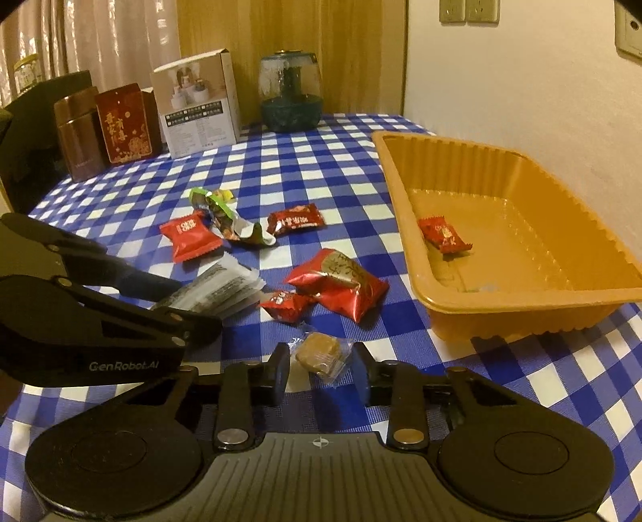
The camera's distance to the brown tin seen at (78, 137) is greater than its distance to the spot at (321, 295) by 0.203 metres.
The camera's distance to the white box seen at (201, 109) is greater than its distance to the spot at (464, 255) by 0.195 metres.
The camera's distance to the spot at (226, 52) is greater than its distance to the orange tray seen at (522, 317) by 0.294 metres.
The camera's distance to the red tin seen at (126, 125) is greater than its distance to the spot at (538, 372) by 0.291 metres.
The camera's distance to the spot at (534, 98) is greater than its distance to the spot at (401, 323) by 0.075 metres.
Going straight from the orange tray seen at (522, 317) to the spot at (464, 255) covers 0.113 metres.
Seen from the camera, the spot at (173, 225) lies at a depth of 0.265 metres.
